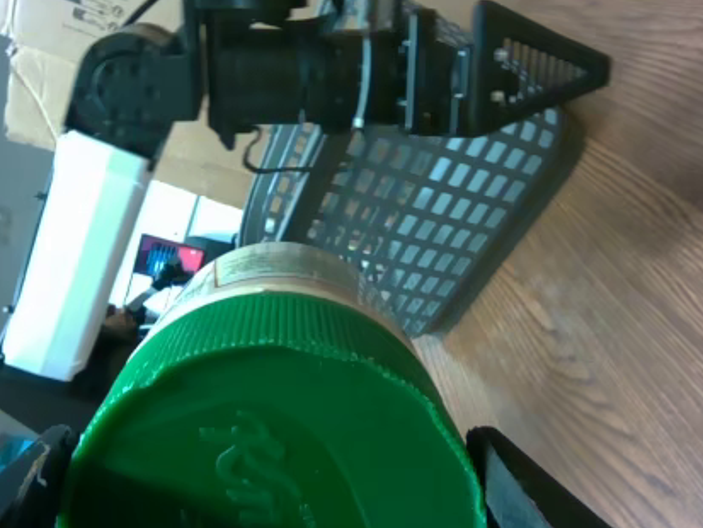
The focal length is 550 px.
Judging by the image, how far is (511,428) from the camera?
584mm

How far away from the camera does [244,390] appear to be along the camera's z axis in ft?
0.244

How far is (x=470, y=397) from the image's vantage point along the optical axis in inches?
26.08

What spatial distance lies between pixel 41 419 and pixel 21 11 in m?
0.627

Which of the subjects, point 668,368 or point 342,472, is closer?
point 342,472

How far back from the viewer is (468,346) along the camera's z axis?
0.695 m

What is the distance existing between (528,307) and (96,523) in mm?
579

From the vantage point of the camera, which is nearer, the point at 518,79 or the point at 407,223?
the point at 518,79

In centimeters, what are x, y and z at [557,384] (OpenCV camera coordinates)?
(19.1, 11.2, 54.2)

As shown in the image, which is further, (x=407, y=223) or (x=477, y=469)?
(x=407, y=223)

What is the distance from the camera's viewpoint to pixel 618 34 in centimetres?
59.9

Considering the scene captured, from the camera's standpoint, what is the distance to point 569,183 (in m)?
0.604

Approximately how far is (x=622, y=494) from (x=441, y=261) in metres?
0.287

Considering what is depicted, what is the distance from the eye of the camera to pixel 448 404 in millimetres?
699

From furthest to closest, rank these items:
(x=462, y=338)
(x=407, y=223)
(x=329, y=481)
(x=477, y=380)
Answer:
(x=462, y=338), (x=477, y=380), (x=407, y=223), (x=329, y=481)

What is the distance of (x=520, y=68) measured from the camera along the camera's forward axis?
0.945 ft

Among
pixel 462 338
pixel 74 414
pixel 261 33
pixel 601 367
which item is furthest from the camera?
pixel 462 338

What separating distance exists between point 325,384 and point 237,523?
25mm

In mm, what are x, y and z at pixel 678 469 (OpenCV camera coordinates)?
(228, 144, 414)

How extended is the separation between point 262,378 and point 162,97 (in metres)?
0.284

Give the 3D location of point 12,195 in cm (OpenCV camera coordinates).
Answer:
(-259.5, -52.8, 395.8)

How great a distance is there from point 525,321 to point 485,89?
1.227 ft

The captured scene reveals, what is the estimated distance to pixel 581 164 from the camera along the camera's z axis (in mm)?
595
